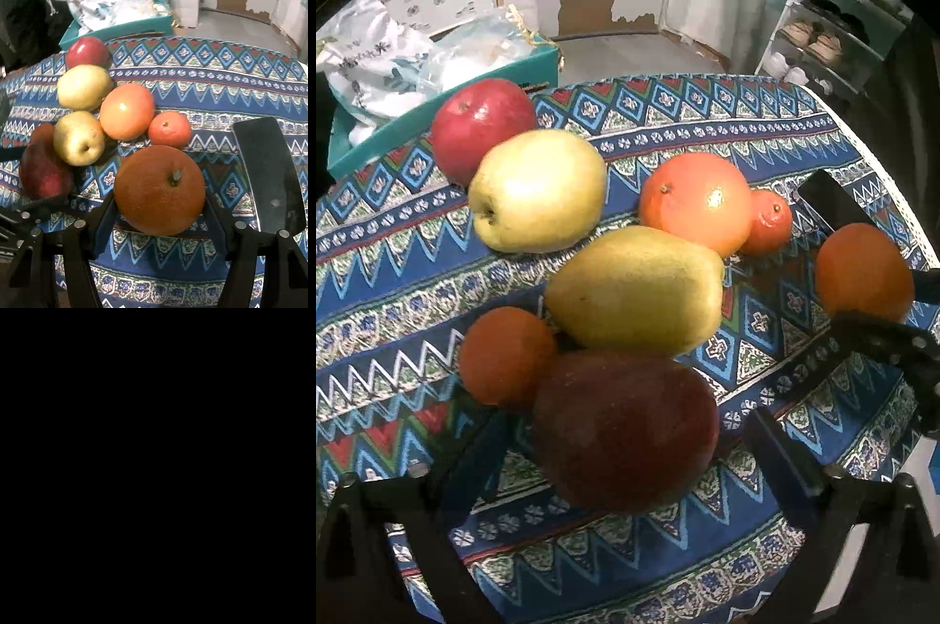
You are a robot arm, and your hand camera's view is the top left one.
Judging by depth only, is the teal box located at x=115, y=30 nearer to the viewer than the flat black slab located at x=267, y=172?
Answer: no
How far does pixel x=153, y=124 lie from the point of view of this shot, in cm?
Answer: 15.9 cm, roughly.
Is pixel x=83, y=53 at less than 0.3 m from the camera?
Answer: yes
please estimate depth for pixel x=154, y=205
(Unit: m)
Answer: Estimated at 0.086 m.
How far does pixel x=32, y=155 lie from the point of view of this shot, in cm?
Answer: Its depth is about 13.5 cm.
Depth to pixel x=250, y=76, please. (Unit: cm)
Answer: 19.7 cm, roughly.
